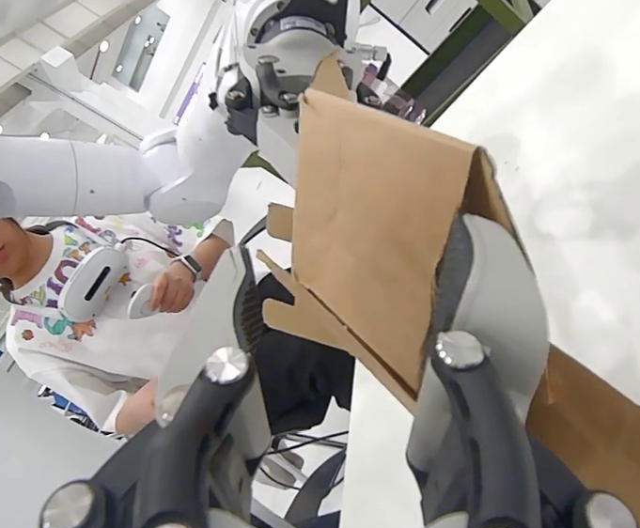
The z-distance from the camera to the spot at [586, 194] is 12.1 inches.
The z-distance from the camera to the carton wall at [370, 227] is 5.8 inches.
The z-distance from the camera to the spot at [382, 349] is 6.1 inches.
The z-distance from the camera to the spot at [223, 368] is 3.3 inches.
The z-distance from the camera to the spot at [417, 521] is 12.9 inches.
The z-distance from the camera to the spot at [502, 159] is 16.5 inches.
